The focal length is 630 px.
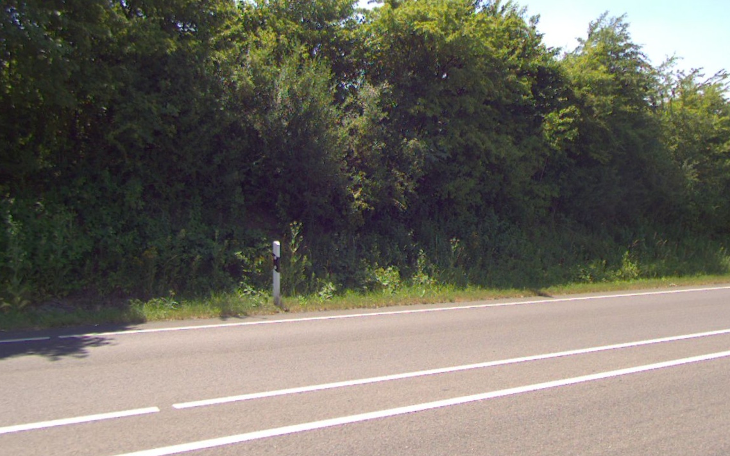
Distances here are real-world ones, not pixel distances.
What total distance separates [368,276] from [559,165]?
10665 millimetres

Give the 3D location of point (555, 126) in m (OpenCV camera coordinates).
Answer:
(5.84, -3.02, 19.39)

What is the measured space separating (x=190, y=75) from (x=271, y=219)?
11.8ft

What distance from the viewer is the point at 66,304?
1096 centimetres

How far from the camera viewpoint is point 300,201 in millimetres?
15142

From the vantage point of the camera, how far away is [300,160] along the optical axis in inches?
552

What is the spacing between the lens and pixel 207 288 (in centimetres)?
1170

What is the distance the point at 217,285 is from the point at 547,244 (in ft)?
34.6

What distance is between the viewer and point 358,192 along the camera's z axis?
1478 centimetres

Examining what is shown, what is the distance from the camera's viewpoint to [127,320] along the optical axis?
8.72 meters

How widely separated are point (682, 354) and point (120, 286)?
361 inches

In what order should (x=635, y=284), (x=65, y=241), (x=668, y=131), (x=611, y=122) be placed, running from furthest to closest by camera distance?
(x=668, y=131) > (x=611, y=122) > (x=635, y=284) > (x=65, y=241)

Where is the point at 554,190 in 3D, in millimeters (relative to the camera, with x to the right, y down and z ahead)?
(6064, -1150, 20266)

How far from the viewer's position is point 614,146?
72.8 feet

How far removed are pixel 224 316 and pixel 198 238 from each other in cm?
355

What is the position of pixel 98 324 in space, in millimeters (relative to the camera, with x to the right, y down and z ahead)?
(-3526, 1232, 8354)

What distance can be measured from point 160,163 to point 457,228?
787 centimetres

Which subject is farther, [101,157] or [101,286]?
[101,157]

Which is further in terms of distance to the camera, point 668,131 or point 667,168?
point 668,131

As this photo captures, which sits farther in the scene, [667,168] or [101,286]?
[667,168]

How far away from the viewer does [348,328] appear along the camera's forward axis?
8706 millimetres

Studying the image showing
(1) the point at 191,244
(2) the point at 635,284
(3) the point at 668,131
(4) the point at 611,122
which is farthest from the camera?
(3) the point at 668,131

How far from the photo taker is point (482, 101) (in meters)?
17.8
